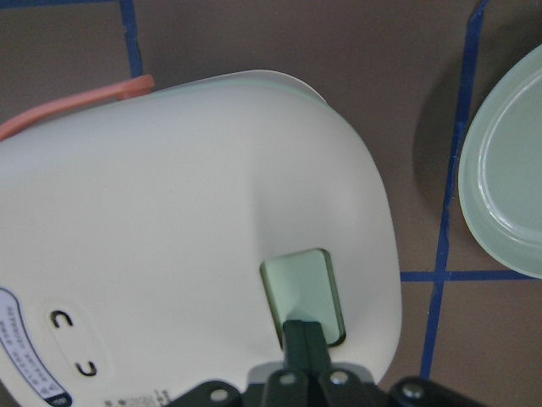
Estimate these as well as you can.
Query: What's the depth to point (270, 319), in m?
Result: 0.149
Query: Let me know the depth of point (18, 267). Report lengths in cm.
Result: 14.3
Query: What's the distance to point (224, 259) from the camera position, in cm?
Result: 14.1
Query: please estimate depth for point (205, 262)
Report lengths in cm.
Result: 14.1
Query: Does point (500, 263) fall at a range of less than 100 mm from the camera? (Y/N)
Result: N.
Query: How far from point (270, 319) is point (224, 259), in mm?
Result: 31
